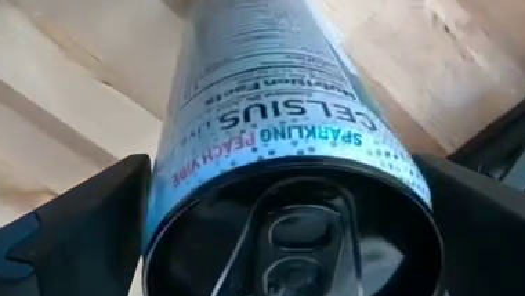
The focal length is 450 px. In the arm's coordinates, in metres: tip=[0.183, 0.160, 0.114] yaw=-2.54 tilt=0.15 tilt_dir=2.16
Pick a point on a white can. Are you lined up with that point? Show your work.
White can: at (268, 108)
Spot straight below the gripper: (286, 169)
Offset right in the picture ~ -0.006 m
Offset up in the picture ~ 0.023 m
Picture right, in the arm's axes = (cos(yaw), sin(yaw)) = (cos(-2.54), sin(-2.54)) = (-0.824, -0.566)
Picture up, in the arm's axes = (-sin(yaw), cos(yaw)) = (0.566, -0.824)
Move = offset right * picture right + offset up * picture up = -0.006 * (-0.824, -0.566) + 0.023 * (0.566, -0.824) = (0.018, -0.016) m
New position = tip + move = (0.183, 0.160) + (0.018, -0.016) = (0.201, 0.144) m
Distance to move = sqrt(0.018**2 + (-0.016)**2) = 0.024 m
Lined up (within 0.02 m)? 0.024 >= 0.02, so no
